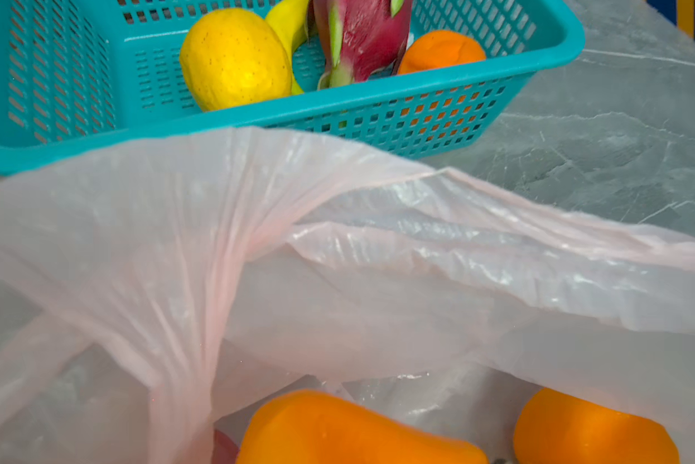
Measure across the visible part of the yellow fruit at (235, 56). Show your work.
True size ≈ 7.1 cm
Edge pixels: (181, 67), (283, 47)
Size in the image = √((283 - 181)² + (67 - 47)²) = 104 px
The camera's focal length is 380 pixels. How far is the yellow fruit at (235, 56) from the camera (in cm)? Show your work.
Depth = focal length · true size / size in the image = 380 · 7.1 / 104 = 25.9 cm
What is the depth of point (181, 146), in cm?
8.1
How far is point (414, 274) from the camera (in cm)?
11.0
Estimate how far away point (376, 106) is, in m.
0.23
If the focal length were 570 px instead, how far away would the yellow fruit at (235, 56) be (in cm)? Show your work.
Depth = focal length · true size / size in the image = 570 · 7.1 / 104 = 38.9 cm
